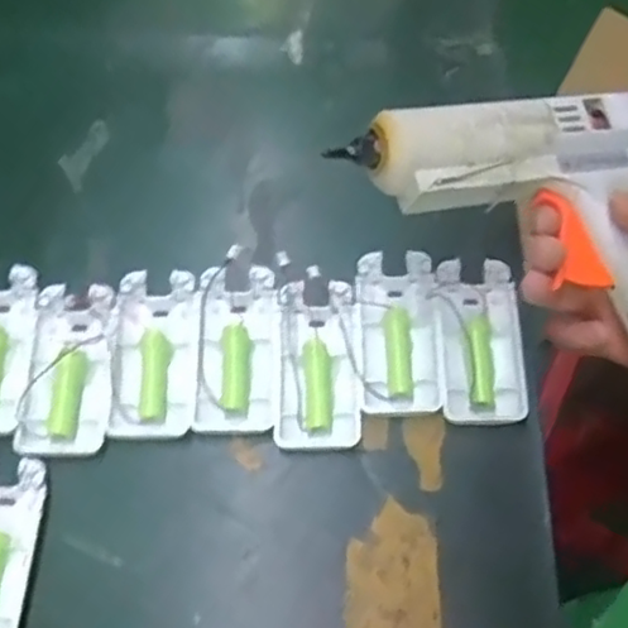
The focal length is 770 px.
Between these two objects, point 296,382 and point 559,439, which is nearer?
point 296,382

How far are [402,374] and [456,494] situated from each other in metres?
0.07

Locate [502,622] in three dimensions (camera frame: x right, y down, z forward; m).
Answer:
(0.098, 0.160, 0.395)

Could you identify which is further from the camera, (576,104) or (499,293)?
(499,293)

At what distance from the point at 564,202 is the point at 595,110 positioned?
6.0 centimetres

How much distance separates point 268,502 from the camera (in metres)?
0.41

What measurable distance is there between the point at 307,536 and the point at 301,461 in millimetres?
39

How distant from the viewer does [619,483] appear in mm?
768

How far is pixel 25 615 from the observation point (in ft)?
1.25

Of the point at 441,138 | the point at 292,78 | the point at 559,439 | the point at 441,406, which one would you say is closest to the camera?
the point at 441,138

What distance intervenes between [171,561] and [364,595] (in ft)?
0.33

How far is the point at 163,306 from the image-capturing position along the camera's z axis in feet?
1.48

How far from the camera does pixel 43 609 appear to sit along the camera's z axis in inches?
15.14

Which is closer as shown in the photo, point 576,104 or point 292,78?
point 576,104

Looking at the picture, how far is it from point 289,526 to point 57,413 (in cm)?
13.9

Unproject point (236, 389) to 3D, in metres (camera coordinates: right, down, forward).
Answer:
(-0.042, 0.041, 0.420)

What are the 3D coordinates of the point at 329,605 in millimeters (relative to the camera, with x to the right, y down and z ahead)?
(8, 149, 392)

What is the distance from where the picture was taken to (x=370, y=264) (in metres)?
0.45

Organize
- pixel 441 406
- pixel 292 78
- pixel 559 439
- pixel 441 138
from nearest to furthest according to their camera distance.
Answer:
pixel 441 138, pixel 441 406, pixel 292 78, pixel 559 439

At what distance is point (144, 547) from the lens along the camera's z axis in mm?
402

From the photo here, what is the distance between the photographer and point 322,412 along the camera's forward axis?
419mm

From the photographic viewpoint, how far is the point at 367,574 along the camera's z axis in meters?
0.39

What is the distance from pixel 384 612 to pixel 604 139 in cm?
26.8
